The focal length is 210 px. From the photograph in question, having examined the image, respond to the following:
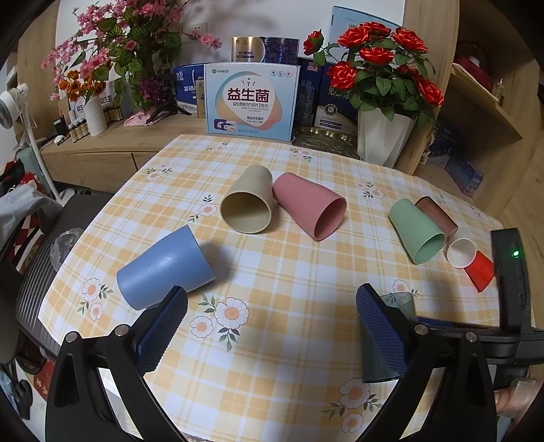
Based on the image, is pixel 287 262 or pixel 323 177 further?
pixel 323 177

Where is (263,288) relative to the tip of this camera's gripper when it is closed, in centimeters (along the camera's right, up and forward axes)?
(-0.8, -4.3, 11.9)

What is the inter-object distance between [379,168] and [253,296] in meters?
0.470

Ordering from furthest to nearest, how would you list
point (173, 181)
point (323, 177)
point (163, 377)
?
point (323, 177)
point (173, 181)
point (163, 377)

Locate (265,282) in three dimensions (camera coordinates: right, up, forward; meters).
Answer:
(-0.007, -0.071, 0.256)

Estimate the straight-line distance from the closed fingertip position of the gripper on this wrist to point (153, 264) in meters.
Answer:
0.133

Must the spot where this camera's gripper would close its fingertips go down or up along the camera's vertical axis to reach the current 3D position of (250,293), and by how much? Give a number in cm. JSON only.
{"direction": "down", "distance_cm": 4.7}

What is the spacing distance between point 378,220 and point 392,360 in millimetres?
334

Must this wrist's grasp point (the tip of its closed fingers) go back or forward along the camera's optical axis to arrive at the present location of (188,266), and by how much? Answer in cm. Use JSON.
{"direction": "forward", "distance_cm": 6.7}

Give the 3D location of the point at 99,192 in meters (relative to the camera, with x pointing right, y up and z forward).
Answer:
(-0.831, 0.160, 0.759)

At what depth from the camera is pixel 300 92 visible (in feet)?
1.913

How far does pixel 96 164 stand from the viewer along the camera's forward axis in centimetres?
63.5

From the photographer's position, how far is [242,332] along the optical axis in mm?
210

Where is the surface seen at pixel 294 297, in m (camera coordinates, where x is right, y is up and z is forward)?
(0.029, -0.087, 0.245)

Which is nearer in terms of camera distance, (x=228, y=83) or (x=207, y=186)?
(x=207, y=186)

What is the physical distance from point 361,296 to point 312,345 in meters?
0.139

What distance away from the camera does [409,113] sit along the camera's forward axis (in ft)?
1.194

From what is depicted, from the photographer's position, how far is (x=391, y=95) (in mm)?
345

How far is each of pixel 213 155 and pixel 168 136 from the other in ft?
0.976

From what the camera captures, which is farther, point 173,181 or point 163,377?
point 173,181

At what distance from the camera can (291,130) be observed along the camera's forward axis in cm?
57.5

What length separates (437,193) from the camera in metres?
0.463

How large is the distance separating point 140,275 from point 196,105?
80.2cm

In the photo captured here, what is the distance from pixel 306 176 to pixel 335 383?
374 mm

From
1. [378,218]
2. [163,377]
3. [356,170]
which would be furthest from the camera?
[356,170]

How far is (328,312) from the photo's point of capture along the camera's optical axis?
0.760 feet

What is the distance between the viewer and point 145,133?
2.114ft
